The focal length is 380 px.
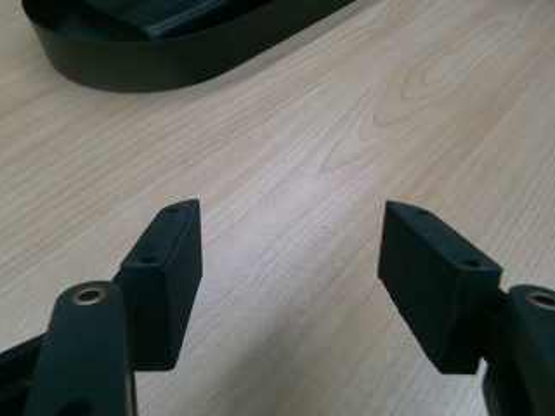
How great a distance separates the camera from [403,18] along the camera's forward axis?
27.8 cm

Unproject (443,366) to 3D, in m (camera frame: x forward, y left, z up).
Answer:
(0.077, -0.033, -0.032)

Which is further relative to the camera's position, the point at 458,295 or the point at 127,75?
the point at 127,75

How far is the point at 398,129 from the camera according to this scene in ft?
0.666

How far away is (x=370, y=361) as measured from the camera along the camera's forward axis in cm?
13.0

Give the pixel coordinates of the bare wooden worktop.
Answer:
(373, 113)

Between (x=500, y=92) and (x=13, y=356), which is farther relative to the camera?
(x=500, y=92)

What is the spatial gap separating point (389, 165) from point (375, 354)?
0.303 ft

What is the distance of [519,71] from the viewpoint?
23.9cm

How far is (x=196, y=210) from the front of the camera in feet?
0.316

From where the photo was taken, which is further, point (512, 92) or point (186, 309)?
point (512, 92)

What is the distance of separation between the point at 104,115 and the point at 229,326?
140 mm

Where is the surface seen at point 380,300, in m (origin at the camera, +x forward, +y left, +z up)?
(0.143, -0.038, -0.035)

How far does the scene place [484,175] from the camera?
0.604ft

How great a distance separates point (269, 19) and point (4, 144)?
0.166 meters

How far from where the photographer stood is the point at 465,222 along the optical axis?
0.167m

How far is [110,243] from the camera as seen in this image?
0.153 meters

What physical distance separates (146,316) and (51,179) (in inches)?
5.38
